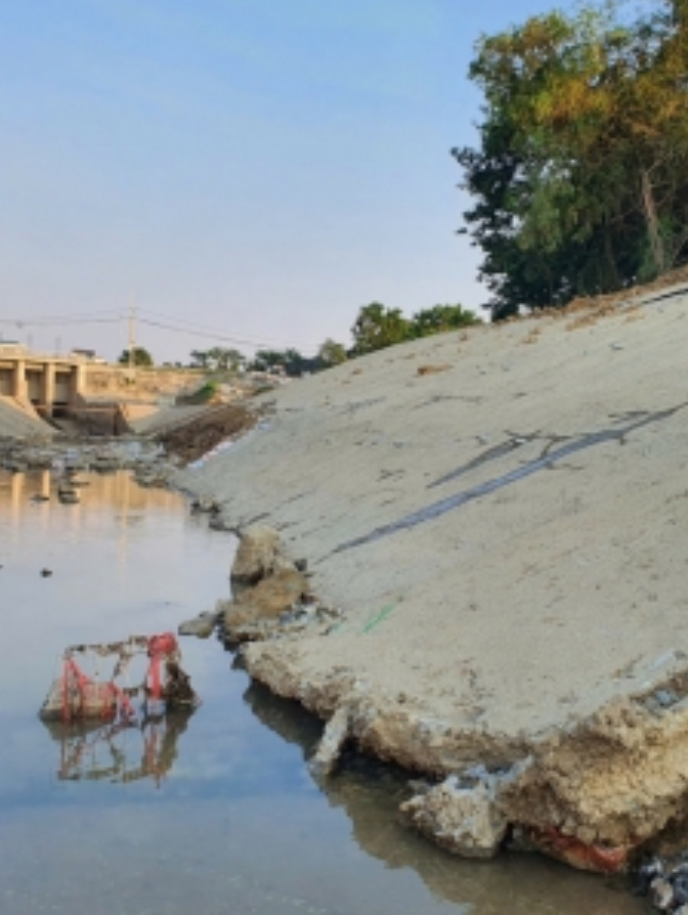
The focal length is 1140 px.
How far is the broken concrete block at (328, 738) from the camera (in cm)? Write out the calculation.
Opposite edges: (346, 706), (317, 776)
Real span ≈ 31.3 cm
Apparent span = sqrt((346 - 317)^2 + (776 - 706)^2) = 76 px
Distance from the camera = focal length * real span / apparent span = 1140 * 31.3 / 76 = 469.5 cm
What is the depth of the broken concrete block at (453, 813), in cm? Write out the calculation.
Opposite edges: (401, 811), (502, 811)
Real span ≈ 34.5 cm
Apparent span = 502 - 401 = 101 px
Distance from the camera = focal length * real span / apparent span = 1140 * 34.5 / 101 = 389.4 cm
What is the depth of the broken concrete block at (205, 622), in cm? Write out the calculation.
Opposite edges: (177, 631), (228, 603)
Real span ≈ 36.8 cm
Apparent span = sqrt((228 - 177)^2 + (631 - 603)^2) = 58 px
Distance from the camera = focal length * real span / apparent span = 1140 * 36.8 / 58 = 723.3 cm
